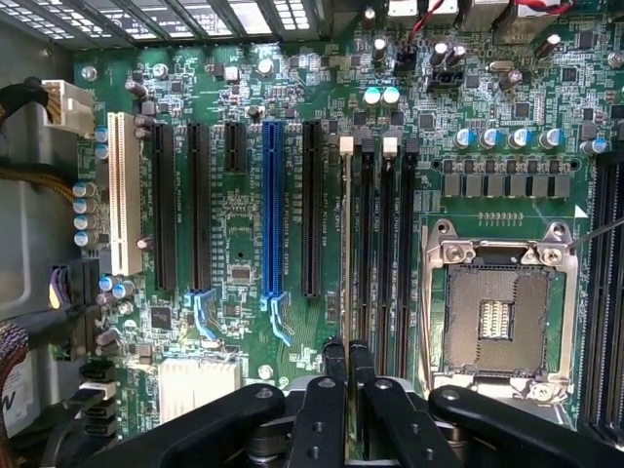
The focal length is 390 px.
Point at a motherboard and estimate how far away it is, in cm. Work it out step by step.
Location: (367, 187)
Endpoints: (81, 229), (595, 216)
Span in the image = √((595 − 81)² + (229 − 216)²) = 514 px
Physical span ≈ 27.0 cm
Distance from the camera = focal length × physical span / span in the image = 390 × 27.0 / 514 = 20.5 cm
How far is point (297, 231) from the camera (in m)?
0.20
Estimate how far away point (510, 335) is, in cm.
19.5
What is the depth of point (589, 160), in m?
0.19
